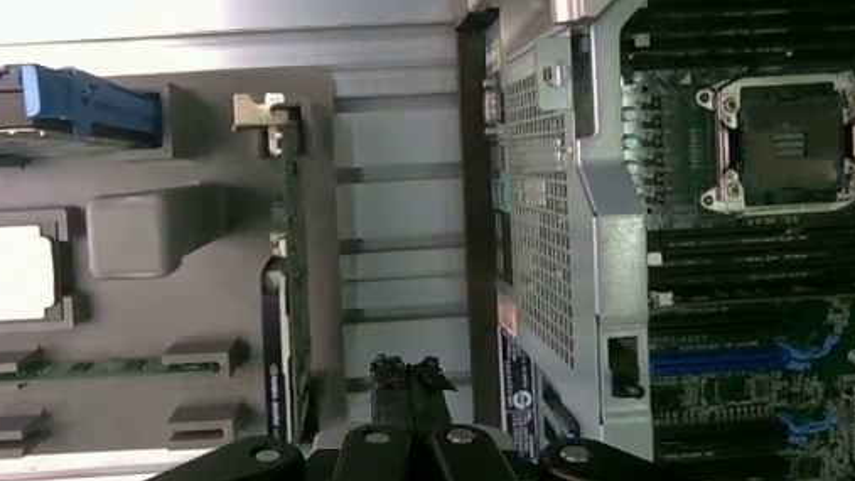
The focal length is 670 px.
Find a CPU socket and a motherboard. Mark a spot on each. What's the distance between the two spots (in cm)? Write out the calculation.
CPU socket: at (788, 130), depth ≈ 36.1 cm
Motherboard: at (769, 93), depth ≈ 36.0 cm
Offset in the image plane ≈ 2.3 cm
Depth offset = 36.1 − 36.0 = 0.1 cm
Total distance = √(offset in the image plane² + depth offset²) = √(2.3² + 0.1²) = 2.3 cm
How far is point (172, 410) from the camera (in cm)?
36.6
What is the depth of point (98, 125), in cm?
25.9
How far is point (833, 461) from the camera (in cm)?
36.9
